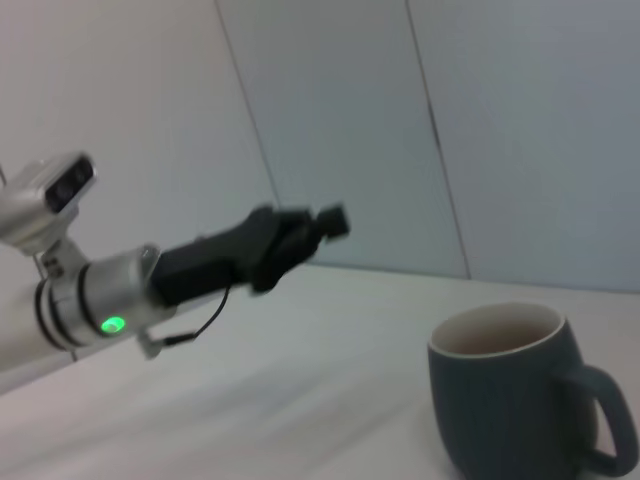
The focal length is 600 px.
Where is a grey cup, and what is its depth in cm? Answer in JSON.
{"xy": [515, 391], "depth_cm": 31.5}
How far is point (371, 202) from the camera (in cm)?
80.4
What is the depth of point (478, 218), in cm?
66.2
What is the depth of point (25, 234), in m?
0.426
